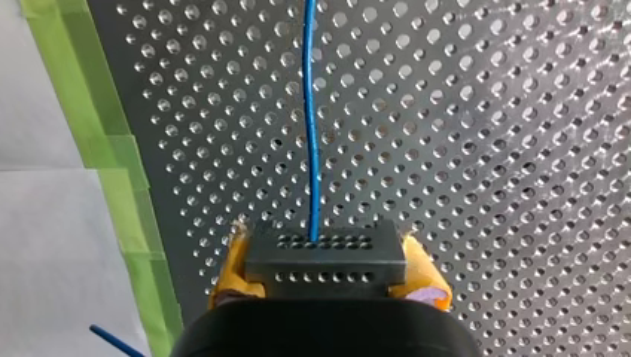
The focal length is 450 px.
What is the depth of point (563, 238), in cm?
34.3
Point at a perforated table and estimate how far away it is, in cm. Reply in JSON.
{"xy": [482, 149], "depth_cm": 32.3}
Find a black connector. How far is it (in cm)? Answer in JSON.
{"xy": [325, 258], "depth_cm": 11.6}
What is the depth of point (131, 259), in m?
0.404
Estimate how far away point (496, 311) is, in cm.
37.7
